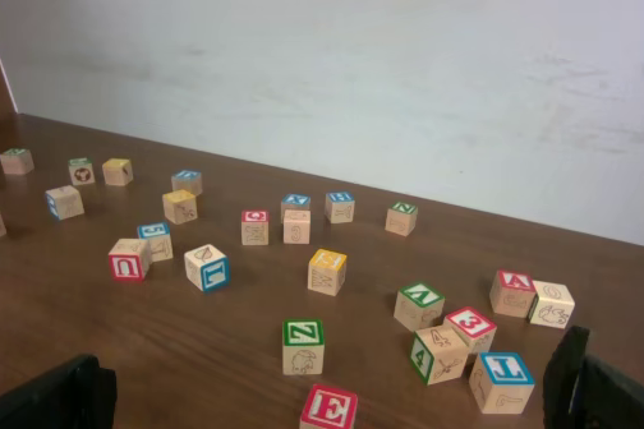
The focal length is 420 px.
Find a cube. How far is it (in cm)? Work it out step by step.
Pixel: (501, 382)
Edges: (469, 383), (533, 383)
Size in pixels = 533 − 469 = 64 px
Physical size ≈ 4.4 cm
Depth = focal length × physical size ÷ size in pixels = 420 × 4.4 ÷ 64 = 28.9 cm
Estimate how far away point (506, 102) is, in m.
0.53
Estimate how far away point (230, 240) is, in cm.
49.2
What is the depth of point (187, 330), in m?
0.36
